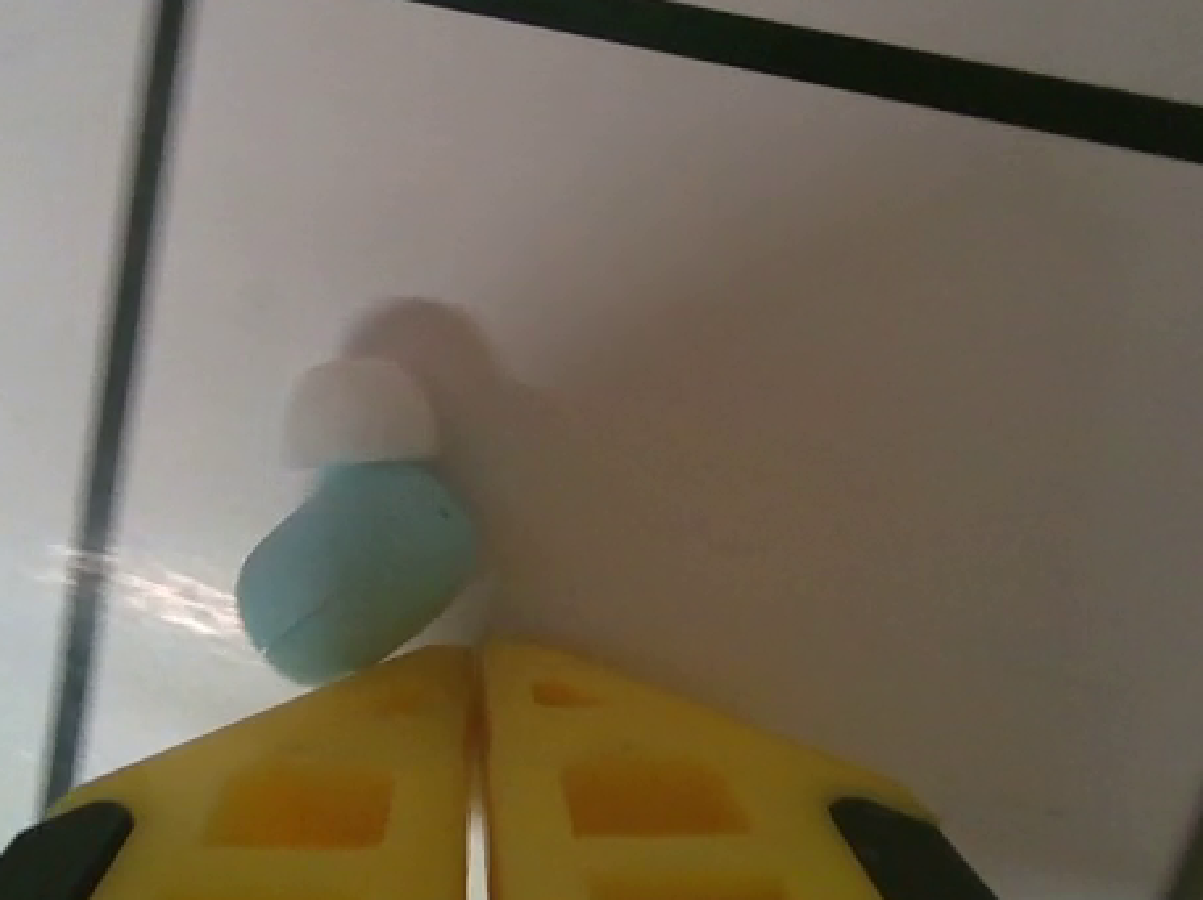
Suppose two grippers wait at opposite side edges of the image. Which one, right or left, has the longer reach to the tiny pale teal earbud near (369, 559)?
right
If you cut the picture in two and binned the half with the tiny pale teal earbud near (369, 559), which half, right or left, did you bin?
left
